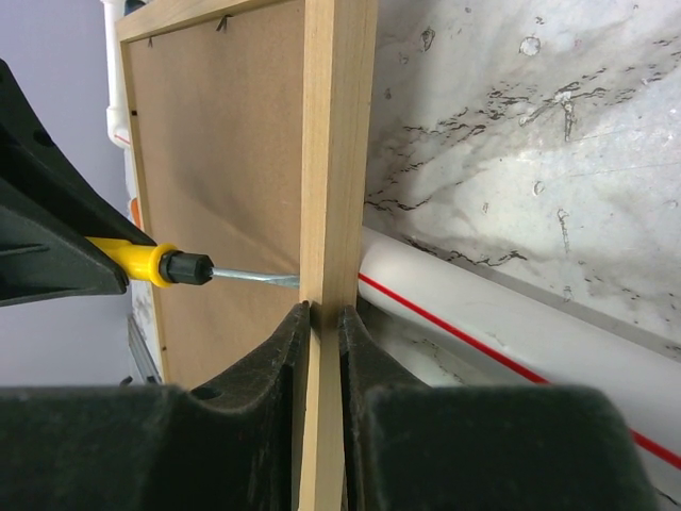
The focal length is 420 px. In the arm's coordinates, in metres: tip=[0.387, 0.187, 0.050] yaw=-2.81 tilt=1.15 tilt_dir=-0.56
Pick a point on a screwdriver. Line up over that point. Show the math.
Screwdriver: at (161, 264)
Where the gripper would land: (327, 313)
Error right in the picture ≈ -0.063 m
Error up in the picture ≈ 0.016 m
Picture right, in the arm's axes = (cos(yaw), sin(yaw)) = (cos(-2.81), sin(-2.81)) = (-0.946, -0.326)
Picture up, in the arm's axes = (-sin(yaw), cos(yaw)) = (0.326, -0.946)
Move = error right * picture right + error up * picture up = -0.063 * (-0.946, -0.326) + 0.016 * (0.326, -0.946) = (0.065, 0.005) m
Target = tip + move = (0.387, 0.187) + (0.065, 0.005) = (0.452, 0.192) m
Distance to move = sqrt(0.065^2 + 0.005^2) = 0.065 m
Lined up already (within 0.02 m)? 0.065 >= 0.02, so no
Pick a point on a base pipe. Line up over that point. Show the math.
Base pipe: at (512, 330)
Where the gripper would land: (327, 313)
Error right in the picture ≈ 0.065 m
Error up in the picture ≈ 0.004 m
Picture right, in the arm's axes = (cos(yaw), sin(yaw)) = (cos(-2.81), sin(-2.81)) = (-0.946, -0.326)
Picture up, in the arm's axes = (-sin(yaw), cos(yaw)) = (0.326, -0.946)
Move = error right * picture right + error up * picture up = 0.065 * (-0.946, -0.326) + 0.004 * (0.326, -0.946) = (-0.060, -0.025) m
Target = tip + move = (0.387, 0.187) + (-0.060, -0.025) = (0.327, 0.162) m
Distance to move = sqrt((-0.060)^2 + (-0.025)^2) = 0.065 m
Lined up already (within 0.02 m)? 0.065 >= 0.02, so no
